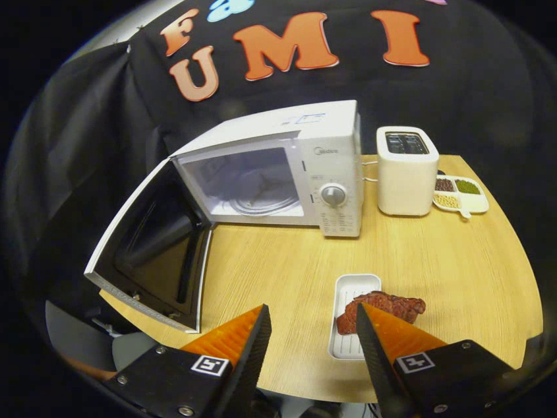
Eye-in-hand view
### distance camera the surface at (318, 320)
11.8 in or so.

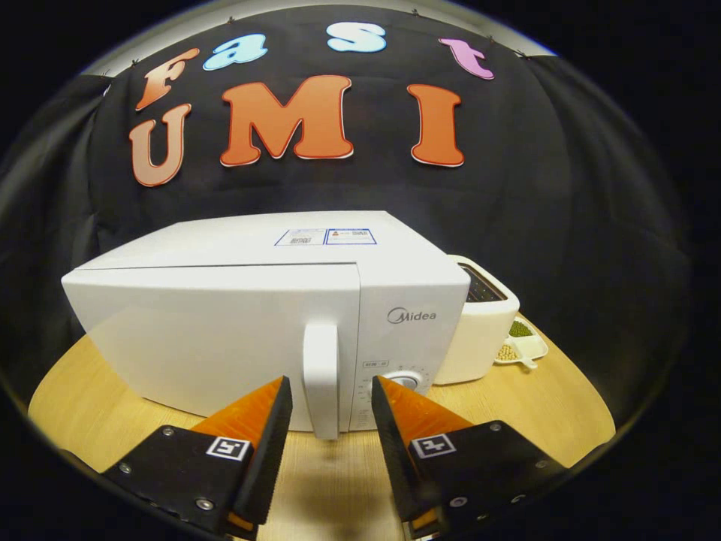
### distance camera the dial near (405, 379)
7.1 in or so.

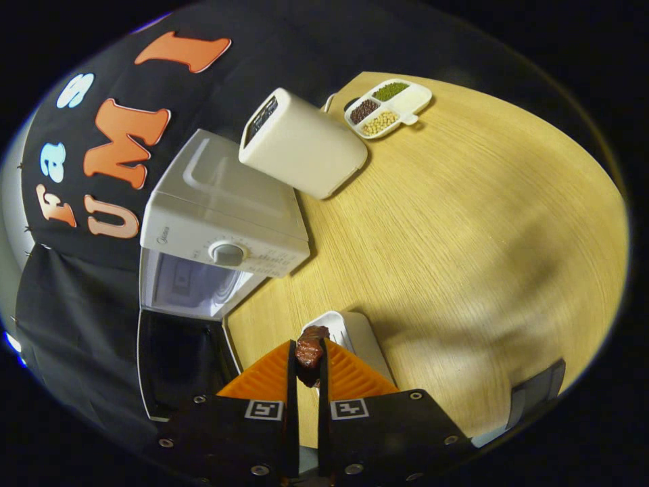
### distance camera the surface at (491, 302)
5.9 in or so.

